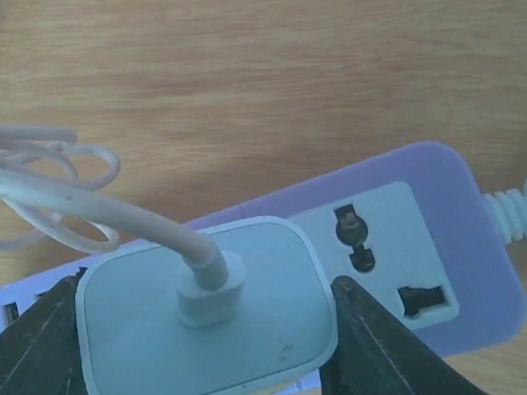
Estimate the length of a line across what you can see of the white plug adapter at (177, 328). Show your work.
Actual size ~ 4.3 cm
Edges: (81, 351), (331, 293)
Size in the image = sqrt((331 - 81)**2 + (351 - 293)**2) = 257 px
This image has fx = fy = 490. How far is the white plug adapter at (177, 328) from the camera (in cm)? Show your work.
Distance = focal length * actual size / size in the image = 490 * 4.3 / 257 = 8.2 cm
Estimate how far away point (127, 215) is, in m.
0.069
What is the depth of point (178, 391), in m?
0.077
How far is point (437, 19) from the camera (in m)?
0.148
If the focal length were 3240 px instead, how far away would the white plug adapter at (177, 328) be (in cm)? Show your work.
Distance = focal length * actual size / size in the image = 3240 * 4.3 / 257 = 54.2 cm
